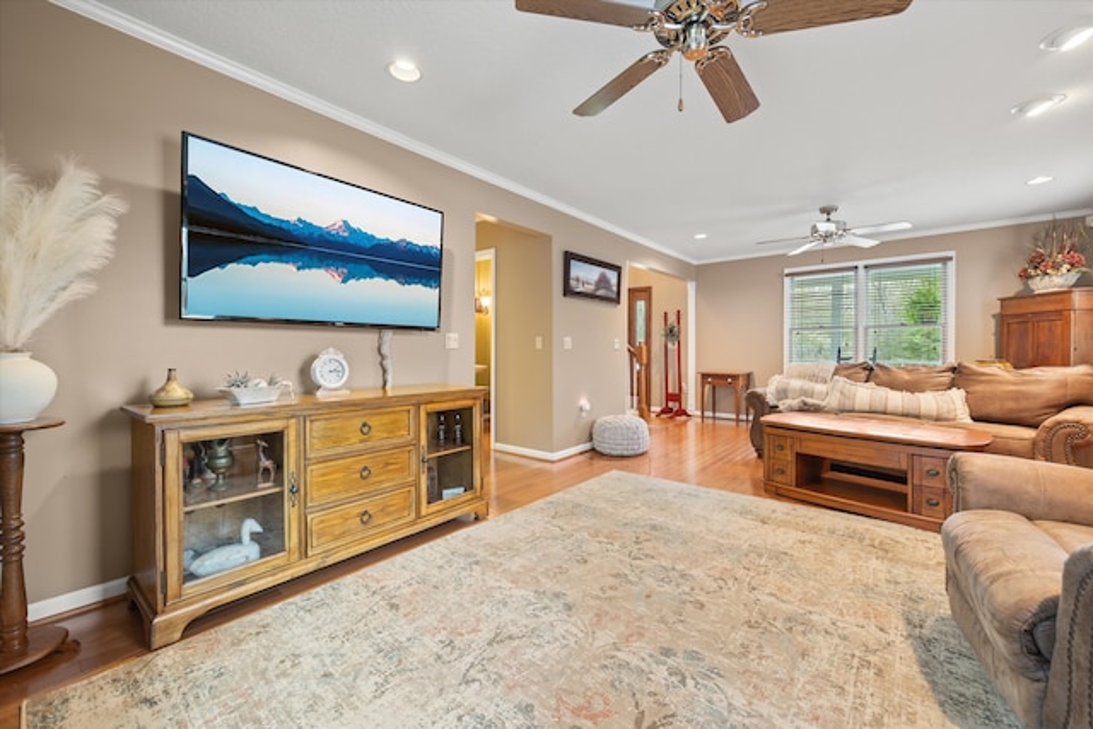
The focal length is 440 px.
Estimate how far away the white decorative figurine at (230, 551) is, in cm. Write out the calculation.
Edge pixels: (195, 577), (260, 525)
Physical size: about 34.8 cm
Size in pixels = sqrt((260 - 195)^2 + (577 - 525)^2) = 83 px
Distance from the camera = focal length * physical size / size in pixels = 440 * 34.8 / 83 = 184.5 cm
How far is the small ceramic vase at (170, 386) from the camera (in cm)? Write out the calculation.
Edge pixels: (150, 396), (193, 395)
Physical size: about 17.6 cm
Size in pixels = sqrt((193 - 150)^2 + (396 - 395)^2) = 43 px
Distance from the camera = focal length * physical size / size in pixels = 440 * 17.6 / 43 = 180.1 cm
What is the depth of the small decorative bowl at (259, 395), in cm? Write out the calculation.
Edge pixels: (228, 397), (293, 391)
Physical size: about 28.8 cm
Size in pixels = sqrt((293 - 228)^2 + (397 - 391)^2) = 65 px
Distance from the camera = focal length * physical size / size in pixels = 440 * 28.8 / 65 = 195.0 cm
